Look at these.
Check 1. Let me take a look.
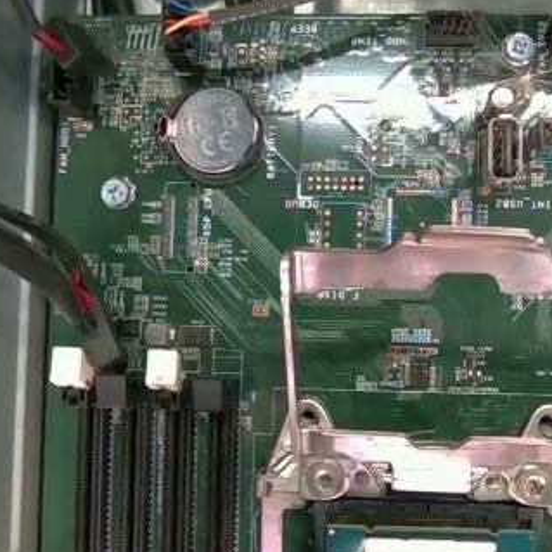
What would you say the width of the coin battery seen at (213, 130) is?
Approximately 2 cm

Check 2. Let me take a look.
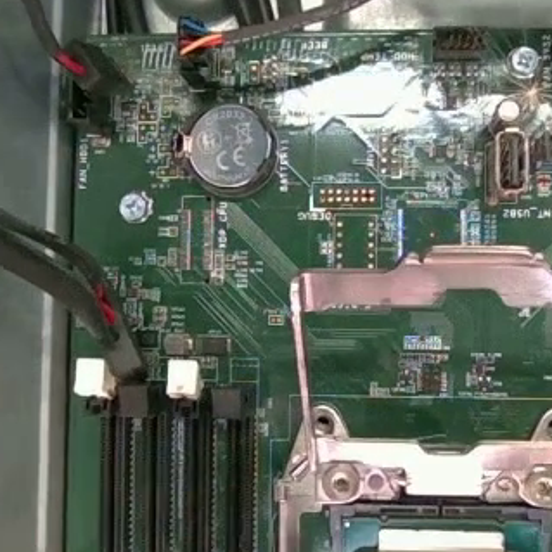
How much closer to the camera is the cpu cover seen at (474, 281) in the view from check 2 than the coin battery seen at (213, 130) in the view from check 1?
5 cm

